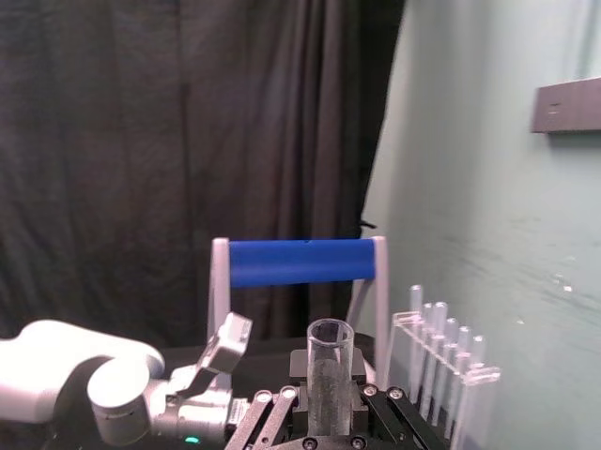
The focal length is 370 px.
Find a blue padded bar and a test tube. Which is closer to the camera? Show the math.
Blue padded bar: at (259, 262), depth ≈ 58.6 cm
Test tube: at (331, 337), depth ≈ 14.8 cm
Compare the depths: 14.8 < 58.6
Closer to the camera: test tube
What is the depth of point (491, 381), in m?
0.43
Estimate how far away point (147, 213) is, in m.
1.21
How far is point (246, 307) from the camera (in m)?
1.19
